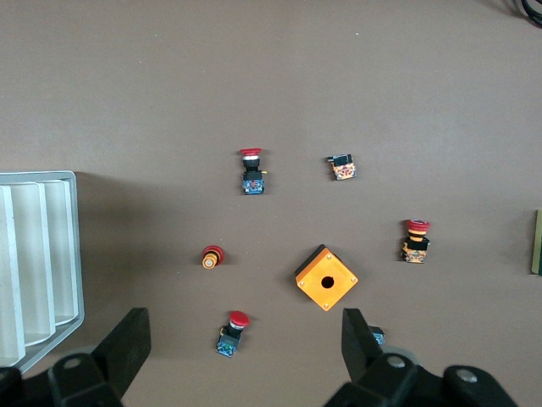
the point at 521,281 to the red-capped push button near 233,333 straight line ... 55 cm.
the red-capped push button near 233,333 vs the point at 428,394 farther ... The red-capped push button near 233,333.
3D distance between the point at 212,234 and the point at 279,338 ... 24 cm.
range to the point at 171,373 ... 63 cm.
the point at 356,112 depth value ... 57 cm.
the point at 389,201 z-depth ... 60 cm.
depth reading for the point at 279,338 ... 63 cm.
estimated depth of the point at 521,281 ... 62 cm.
